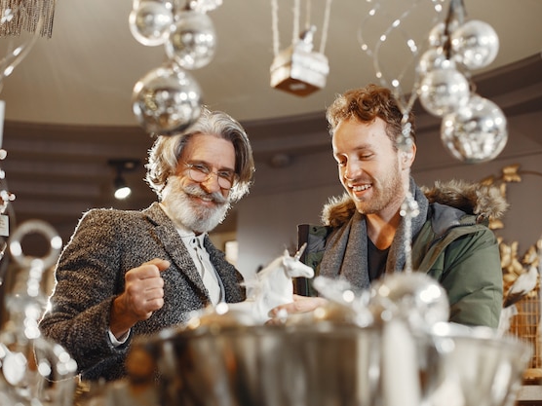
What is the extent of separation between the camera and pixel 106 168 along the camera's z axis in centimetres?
551

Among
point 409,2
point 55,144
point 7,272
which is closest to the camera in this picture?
point 409,2

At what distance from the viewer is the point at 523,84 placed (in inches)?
158

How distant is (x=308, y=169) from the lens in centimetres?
521

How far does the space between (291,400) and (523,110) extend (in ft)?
12.5

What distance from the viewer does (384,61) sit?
3.95 metres

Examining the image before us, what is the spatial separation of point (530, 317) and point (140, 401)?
3270 mm

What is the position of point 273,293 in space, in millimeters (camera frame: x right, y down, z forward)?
(4, 139, 1219)

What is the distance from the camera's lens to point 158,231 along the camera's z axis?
1922 mm

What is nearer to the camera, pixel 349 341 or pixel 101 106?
pixel 349 341

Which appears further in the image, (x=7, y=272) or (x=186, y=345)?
(x=7, y=272)

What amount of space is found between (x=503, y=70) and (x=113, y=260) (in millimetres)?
2657

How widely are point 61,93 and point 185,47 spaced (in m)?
3.78

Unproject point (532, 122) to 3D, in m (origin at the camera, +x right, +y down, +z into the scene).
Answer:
(1.40, -0.43, 4.23)

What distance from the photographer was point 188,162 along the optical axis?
2.05 m

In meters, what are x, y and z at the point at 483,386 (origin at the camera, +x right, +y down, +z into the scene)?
(0.21, 0.18, 0.76)

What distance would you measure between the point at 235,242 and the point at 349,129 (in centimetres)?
395

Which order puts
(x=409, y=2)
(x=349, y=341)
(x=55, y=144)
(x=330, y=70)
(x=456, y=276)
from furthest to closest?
(x=55, y=144)
(x=330, y=70)
(x=409, y=2)
(x=456, y=276)
(x=349, y=341)

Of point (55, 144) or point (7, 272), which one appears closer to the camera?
point (55, 144)

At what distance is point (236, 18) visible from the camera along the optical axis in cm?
353

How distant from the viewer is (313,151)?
5.15 meters

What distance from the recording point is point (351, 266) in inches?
77.2

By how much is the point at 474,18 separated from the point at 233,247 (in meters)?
2.94
